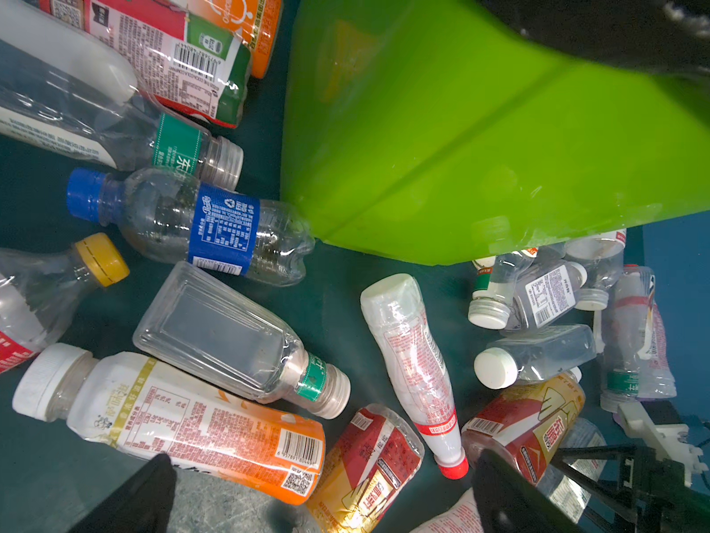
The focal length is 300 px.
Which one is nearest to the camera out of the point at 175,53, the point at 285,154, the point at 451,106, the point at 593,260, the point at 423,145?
the point at 451,106

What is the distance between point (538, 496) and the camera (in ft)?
0.24

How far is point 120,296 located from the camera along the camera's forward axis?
7.85 inches

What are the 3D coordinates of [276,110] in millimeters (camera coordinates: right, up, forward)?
(-78, 137, 289)

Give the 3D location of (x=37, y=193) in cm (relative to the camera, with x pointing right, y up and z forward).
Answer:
(-21.9, 4.8, 18.6)

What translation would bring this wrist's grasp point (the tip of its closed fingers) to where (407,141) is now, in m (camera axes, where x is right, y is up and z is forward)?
(0.035, 0.113, 0.061)

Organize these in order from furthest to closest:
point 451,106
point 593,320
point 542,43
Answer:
1. point 593,320
2. point 451,106
3. point 542,43

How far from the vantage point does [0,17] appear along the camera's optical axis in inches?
5.95

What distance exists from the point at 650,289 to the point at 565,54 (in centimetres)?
52.0

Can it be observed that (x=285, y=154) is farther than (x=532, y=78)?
Yes

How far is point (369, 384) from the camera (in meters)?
0.29

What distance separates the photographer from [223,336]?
179mm

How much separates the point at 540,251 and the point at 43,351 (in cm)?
47.6

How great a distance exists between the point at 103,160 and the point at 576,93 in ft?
0.80

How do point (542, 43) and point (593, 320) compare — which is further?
point (593, 320)

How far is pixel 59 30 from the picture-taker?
0.16 meters

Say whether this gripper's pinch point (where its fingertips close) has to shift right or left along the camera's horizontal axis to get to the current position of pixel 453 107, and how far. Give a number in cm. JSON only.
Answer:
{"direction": "right", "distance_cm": 4.9}

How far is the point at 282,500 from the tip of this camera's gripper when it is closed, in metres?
0.14

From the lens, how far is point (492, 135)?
140mm

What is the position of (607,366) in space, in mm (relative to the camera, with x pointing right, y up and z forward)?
(378, -143, 488)

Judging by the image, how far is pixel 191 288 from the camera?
0.568 ft

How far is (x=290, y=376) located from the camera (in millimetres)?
209

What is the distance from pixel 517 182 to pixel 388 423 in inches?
7.24

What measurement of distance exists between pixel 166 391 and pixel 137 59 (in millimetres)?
201

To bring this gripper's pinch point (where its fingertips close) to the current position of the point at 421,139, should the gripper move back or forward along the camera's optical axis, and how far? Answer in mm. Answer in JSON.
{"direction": "forward", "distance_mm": 59}

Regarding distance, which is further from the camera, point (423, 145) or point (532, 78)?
point (423, 145)

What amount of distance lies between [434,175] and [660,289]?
71.3 cm
